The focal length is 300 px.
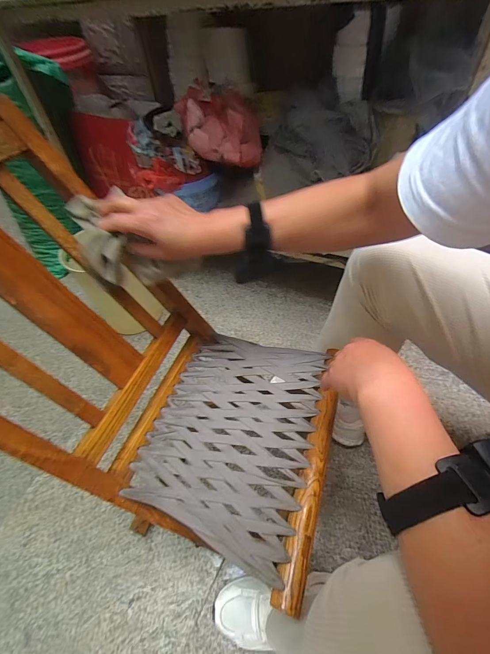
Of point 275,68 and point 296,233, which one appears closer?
point 296,233

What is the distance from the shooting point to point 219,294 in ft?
3.571

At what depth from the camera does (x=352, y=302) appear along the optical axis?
520 mm

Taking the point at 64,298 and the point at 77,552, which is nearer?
the point at 64,298

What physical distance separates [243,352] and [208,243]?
22.7cm

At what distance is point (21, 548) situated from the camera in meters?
0.626

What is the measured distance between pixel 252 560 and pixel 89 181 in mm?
1197

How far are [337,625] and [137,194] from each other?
1.092 meters

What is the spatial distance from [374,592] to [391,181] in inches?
15.16

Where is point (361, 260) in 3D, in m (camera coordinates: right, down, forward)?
(0.185, -0.104, 0.471)

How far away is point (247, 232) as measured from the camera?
1.216ft

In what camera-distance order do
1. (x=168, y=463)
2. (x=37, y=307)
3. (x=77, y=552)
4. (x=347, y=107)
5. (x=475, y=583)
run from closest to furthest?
(x=475, y=583), (x=37, y=307), (x=168, y=463), (x=77, y=552), (x=347, y=107)

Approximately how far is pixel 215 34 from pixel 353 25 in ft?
1.286

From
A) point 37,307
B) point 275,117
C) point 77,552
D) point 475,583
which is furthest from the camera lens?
point 275,117

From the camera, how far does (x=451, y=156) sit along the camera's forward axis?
0.227 meters

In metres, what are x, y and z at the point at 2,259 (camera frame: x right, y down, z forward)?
(-0.275, -0.077, 0.338)

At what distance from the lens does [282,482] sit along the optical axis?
16.01 inches

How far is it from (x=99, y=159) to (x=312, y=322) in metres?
0.864

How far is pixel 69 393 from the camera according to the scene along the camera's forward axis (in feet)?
1.243

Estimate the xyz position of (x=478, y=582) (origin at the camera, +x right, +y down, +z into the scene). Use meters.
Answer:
(0.125, 0.137, 0.159)

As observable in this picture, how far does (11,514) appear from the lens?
665 millimetres

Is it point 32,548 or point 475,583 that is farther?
point 32,548

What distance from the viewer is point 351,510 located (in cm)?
64.2
